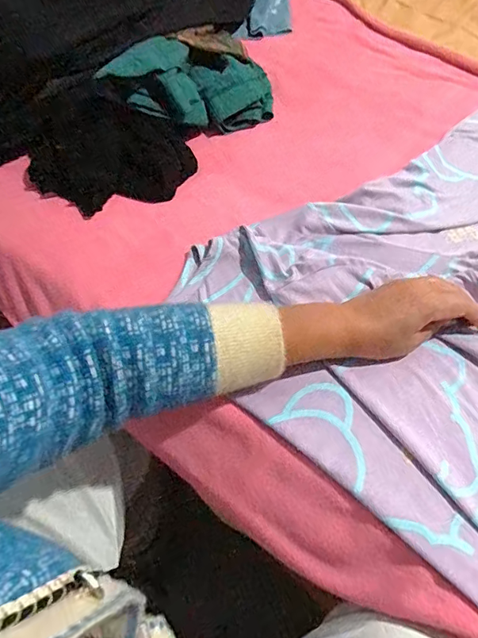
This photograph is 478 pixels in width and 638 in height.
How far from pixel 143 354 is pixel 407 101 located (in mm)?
529

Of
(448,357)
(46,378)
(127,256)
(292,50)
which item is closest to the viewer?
(46,378)

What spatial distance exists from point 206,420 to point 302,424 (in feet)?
0.324

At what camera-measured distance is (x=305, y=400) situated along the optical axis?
44.0 cm

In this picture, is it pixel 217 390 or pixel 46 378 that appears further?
pixel 217 390

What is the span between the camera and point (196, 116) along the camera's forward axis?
61.6 centimetres

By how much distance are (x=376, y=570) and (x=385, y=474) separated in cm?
7.2

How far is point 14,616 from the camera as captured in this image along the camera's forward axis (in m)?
0.255

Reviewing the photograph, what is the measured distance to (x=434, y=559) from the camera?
1.221ft

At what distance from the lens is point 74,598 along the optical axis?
27.7cm

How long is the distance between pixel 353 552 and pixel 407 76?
0.638m

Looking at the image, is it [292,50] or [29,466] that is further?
[292,50]

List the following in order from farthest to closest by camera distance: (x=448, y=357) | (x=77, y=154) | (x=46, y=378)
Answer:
1. (x=77, y=154)
2. (x=448, y=357)
3. (x=46, y=378)

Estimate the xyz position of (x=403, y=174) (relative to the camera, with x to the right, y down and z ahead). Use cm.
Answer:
(20.7, -18.2, 55.6)

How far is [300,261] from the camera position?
501 millimetres

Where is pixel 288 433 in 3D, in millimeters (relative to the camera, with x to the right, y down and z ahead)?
(46, 101, 430)

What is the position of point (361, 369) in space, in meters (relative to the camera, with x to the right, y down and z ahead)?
(0.119, 0.047, 0.449)

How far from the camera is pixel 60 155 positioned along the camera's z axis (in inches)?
24.58

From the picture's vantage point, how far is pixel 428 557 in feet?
1.227

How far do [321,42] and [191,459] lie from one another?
64.8 cm

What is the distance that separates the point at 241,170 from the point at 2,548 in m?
0.471

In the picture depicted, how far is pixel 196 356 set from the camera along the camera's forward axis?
1.295ft

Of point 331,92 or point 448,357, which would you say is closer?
point 448,357
